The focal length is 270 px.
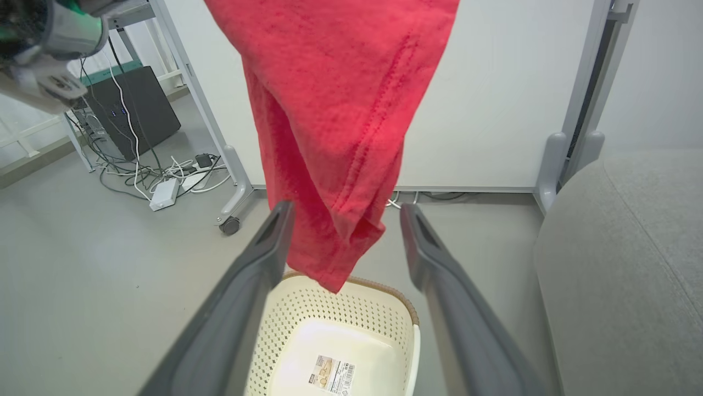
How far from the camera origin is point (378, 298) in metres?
0.489

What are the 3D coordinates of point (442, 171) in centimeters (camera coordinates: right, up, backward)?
(26.8, 7.2, -76.9)

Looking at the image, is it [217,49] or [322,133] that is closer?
[322,133]

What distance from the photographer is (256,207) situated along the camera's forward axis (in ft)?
3.331

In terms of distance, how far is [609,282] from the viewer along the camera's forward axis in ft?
0.912

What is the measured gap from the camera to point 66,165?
1.837 metres

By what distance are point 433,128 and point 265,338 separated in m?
0.616

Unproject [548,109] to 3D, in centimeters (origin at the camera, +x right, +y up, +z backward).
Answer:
(45.9, 20.1, -60.2)

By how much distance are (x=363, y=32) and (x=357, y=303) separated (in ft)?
1.651

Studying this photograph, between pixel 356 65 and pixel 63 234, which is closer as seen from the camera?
pixel 356 65

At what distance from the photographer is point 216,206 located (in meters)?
1.073

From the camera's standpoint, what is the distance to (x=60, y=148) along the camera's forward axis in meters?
1.994

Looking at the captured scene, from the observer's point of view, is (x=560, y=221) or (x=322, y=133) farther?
(x=560, y=221)

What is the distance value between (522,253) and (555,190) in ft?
0.660

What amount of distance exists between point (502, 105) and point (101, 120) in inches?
77.68

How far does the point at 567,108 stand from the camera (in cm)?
59.1

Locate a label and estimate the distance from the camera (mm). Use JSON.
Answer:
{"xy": [333, 374], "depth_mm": 506}

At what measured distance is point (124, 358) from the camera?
2.005 feet
